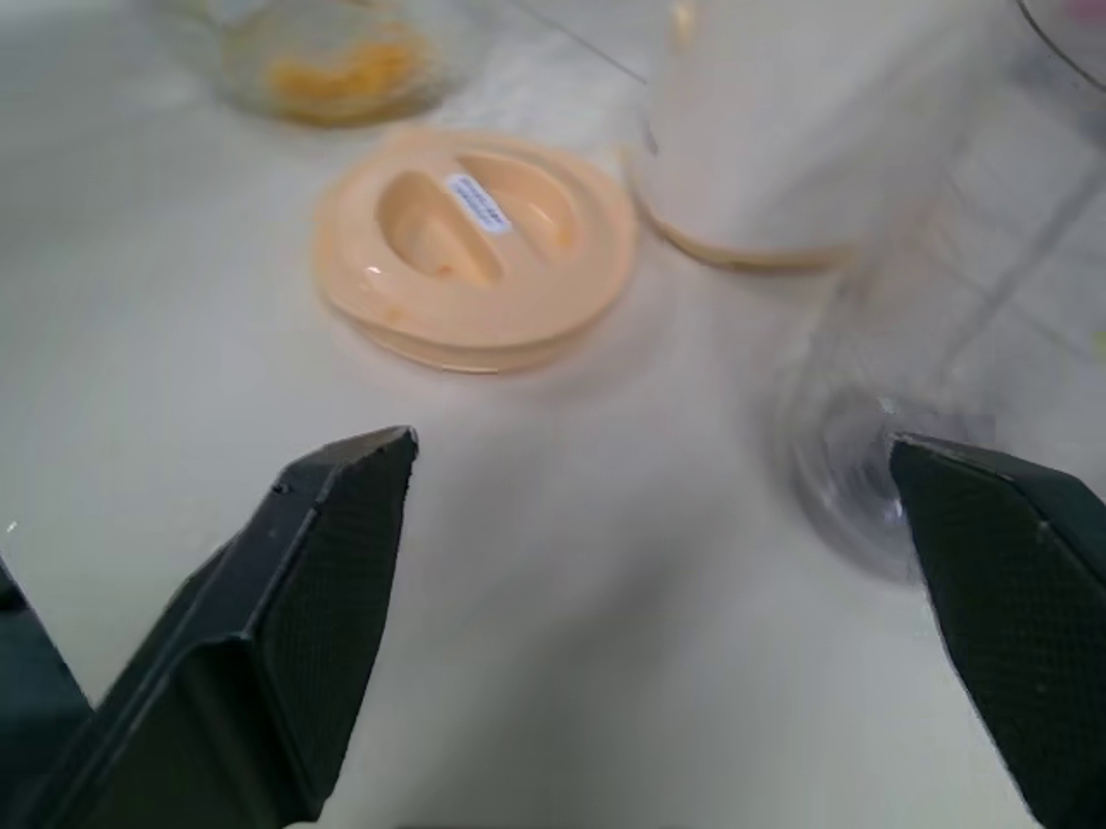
The lid seen at (477, 249) is approximately 12.6 centimetres in width.
